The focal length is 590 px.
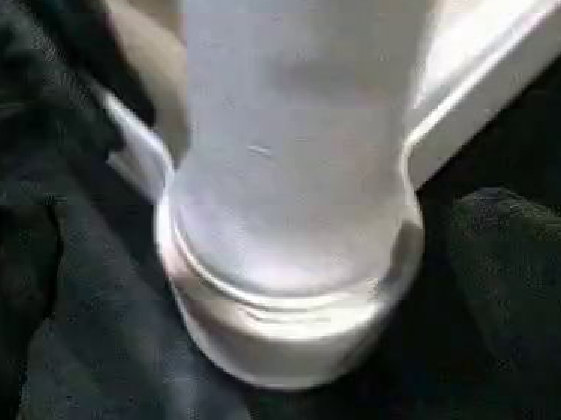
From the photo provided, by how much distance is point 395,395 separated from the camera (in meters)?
0.222

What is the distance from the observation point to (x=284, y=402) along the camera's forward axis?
8.55 inches

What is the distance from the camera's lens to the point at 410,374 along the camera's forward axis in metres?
0.227

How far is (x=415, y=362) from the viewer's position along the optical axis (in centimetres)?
23.0

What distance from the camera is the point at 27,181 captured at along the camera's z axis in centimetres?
26.4

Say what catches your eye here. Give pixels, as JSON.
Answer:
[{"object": "leg", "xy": [308, 23]}]

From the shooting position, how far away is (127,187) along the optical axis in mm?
265
